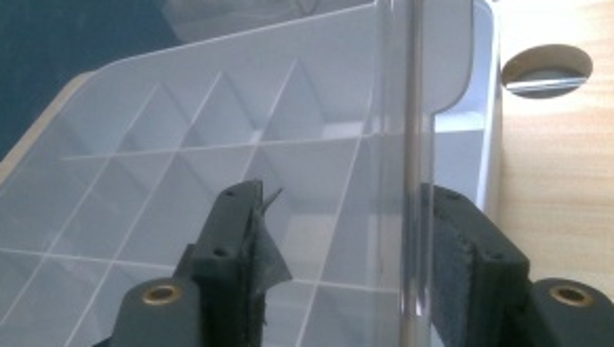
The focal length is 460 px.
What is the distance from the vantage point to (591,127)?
9.99 inches

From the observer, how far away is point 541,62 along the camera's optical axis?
314 millimetres

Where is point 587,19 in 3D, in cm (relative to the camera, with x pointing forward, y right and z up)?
(30.7, 18.5, 10.1)

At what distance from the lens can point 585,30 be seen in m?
0.30

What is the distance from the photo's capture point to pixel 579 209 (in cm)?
22.7

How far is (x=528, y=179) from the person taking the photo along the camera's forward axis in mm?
248

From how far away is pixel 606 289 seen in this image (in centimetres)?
20.0

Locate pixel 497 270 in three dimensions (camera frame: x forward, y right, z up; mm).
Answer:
(73, 30, -16)

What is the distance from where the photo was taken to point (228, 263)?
7.3cm

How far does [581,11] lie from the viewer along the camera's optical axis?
1.030 ft

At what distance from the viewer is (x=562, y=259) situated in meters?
0.21
